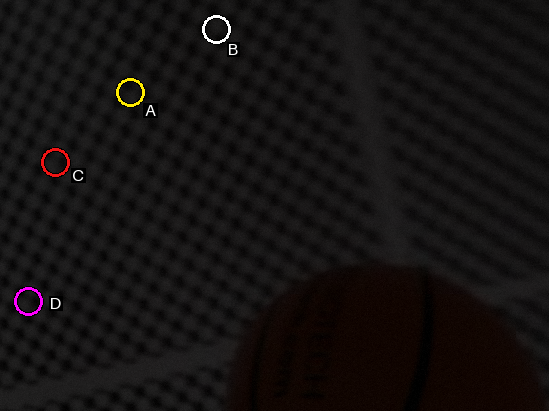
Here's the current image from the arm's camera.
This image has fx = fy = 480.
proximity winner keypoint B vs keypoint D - keypoint B
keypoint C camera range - 250 mm
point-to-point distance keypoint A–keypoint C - 52 mm
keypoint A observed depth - 236 mm
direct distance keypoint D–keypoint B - 168 mm
